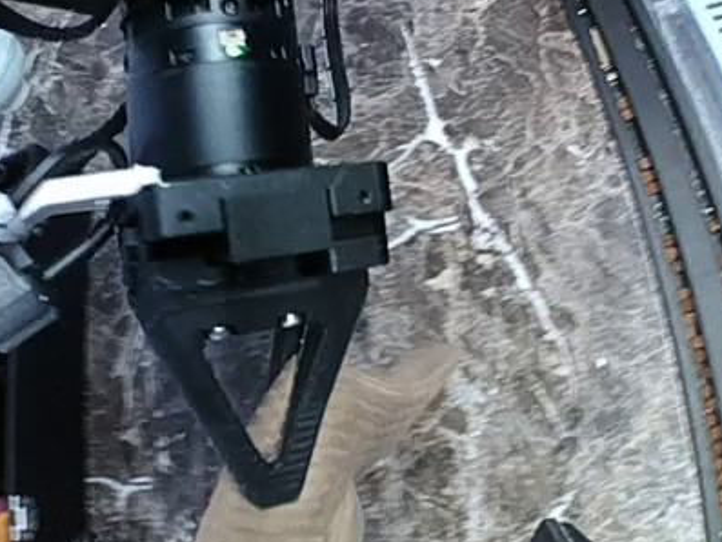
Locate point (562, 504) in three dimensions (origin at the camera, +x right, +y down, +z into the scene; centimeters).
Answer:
(11.1, 12.8, 31.5)

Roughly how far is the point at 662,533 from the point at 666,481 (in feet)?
0.10

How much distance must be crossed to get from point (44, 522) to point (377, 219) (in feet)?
1.16

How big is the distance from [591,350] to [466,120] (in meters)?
0.17

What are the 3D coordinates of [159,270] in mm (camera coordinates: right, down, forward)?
(-51, 0, 151)

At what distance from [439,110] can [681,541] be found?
12.19 inches

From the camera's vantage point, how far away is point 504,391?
0.34m

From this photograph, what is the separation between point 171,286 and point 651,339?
0.28 meters

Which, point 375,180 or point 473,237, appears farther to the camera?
point 473,237

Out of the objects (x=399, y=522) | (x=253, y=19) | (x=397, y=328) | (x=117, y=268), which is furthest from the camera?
(x=117, y=268)

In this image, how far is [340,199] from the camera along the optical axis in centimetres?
14.6

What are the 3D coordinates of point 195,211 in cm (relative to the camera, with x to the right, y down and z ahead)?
(-3.7, -1.3, 13.5)

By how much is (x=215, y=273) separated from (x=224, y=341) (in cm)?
26.8

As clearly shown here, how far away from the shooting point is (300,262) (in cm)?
16.6

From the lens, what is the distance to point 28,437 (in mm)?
373

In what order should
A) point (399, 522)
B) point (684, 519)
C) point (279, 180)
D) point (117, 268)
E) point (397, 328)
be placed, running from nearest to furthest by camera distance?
point (279, 180)
point (684, 519)
point (399, 522)
point (397, 328)
point (117, 268)

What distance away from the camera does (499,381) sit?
349mm

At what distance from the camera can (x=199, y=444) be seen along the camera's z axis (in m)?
0.40

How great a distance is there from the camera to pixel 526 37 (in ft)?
1.34

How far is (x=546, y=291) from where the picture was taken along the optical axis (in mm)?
354

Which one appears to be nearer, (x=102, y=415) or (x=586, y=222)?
(x=586, y=222)

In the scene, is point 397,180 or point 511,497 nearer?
point 511,497

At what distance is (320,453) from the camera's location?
0.19 m
